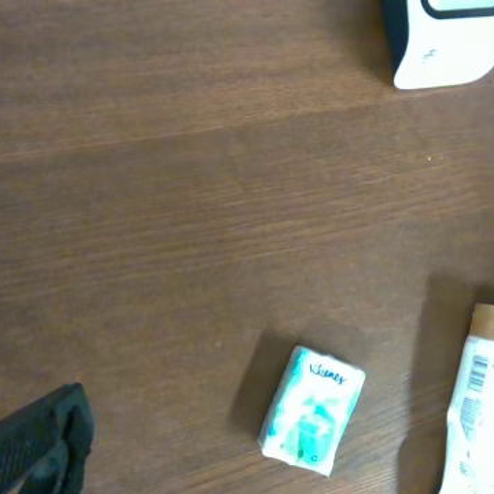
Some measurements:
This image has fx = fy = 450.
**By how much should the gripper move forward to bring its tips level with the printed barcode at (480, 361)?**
192 mm

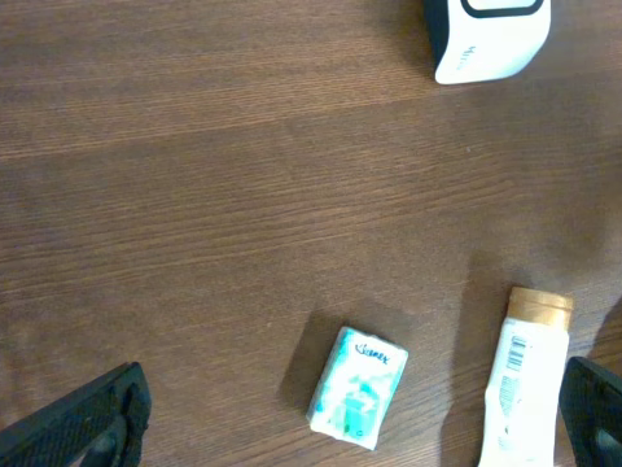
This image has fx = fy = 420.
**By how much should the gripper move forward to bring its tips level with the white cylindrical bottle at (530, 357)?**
183 mm

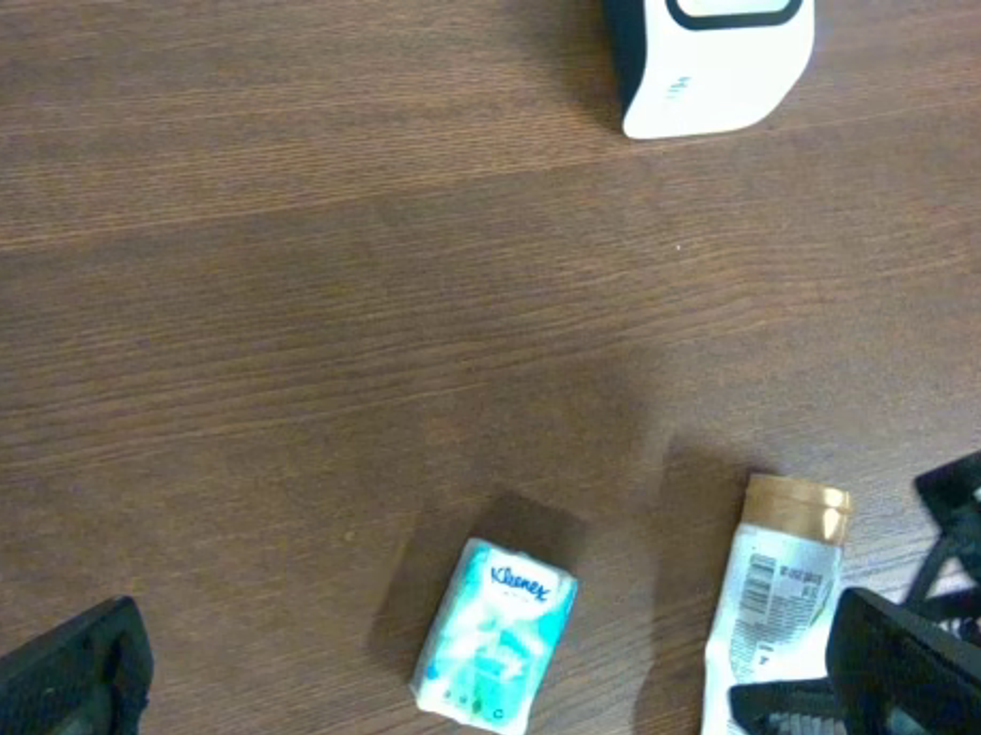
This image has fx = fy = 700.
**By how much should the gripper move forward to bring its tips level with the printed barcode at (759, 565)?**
191 mm

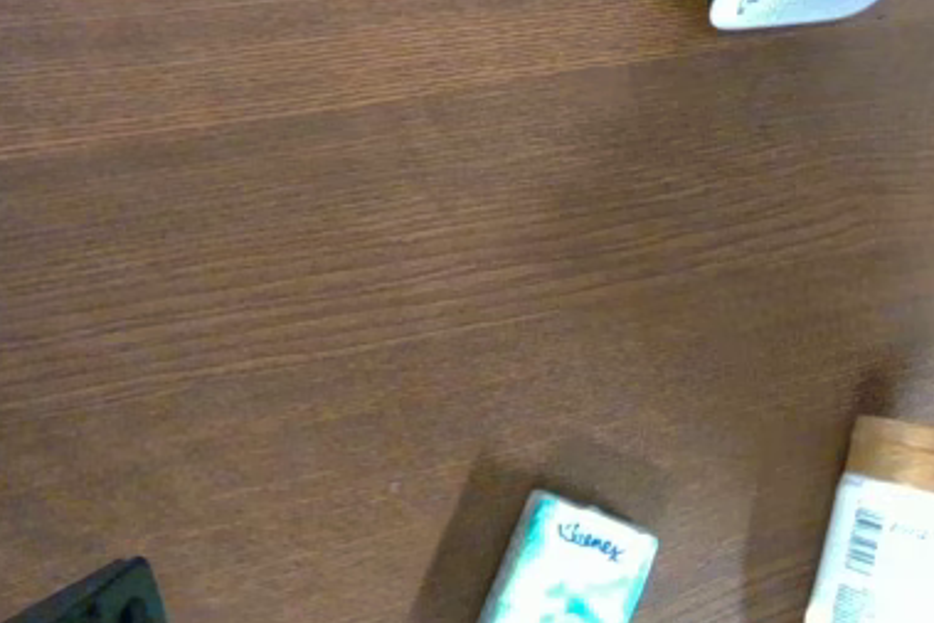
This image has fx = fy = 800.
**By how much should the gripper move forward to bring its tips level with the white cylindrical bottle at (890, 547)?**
183 mm

